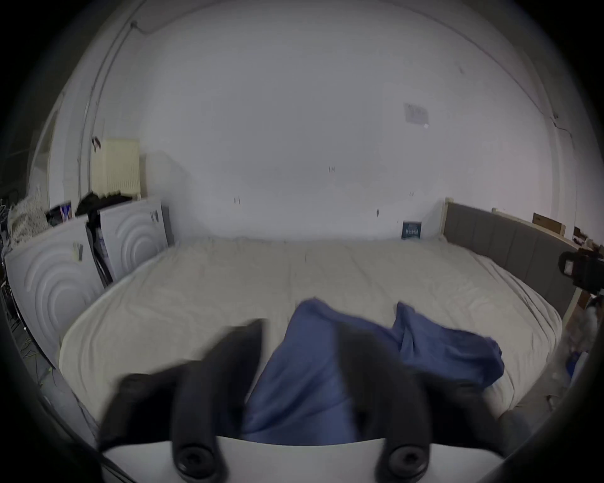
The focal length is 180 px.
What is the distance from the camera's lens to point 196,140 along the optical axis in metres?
1.02

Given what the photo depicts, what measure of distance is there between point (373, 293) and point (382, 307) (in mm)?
72

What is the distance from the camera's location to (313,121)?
3.268 ft

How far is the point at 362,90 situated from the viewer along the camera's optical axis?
2.975 ft

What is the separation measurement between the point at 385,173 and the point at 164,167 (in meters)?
1.67

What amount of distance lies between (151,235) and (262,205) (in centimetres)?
82.3

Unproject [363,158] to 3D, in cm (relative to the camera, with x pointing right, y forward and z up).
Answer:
(41.0, 106.8, 56.4)

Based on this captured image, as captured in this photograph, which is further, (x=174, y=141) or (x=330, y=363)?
(x=174, y=141)

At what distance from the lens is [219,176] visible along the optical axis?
110.8 cm

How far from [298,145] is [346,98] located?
49.1 cm

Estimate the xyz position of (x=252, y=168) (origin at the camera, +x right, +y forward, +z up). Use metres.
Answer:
(-0.330, 1.096, 0.489)

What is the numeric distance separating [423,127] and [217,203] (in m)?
1.65

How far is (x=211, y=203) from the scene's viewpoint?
1.17 metres

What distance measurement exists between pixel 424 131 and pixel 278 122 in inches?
42.84

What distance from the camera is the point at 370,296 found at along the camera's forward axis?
0.55m

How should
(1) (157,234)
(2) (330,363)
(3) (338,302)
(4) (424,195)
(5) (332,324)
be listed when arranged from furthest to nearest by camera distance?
(4) (424,195) > (1) (157,234) > (3) (338,302) > (5) (332,324) > (2) (330,363)

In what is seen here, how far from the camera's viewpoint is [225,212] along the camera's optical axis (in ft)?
3.89

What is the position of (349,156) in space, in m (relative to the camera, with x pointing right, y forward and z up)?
(0.309, 1.068, 0.566)

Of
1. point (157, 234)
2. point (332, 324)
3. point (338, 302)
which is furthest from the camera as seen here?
point (157, 234)

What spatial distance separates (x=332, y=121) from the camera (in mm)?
994

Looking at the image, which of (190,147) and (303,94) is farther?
(190,147)

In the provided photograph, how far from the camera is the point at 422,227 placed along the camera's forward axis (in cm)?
120.6
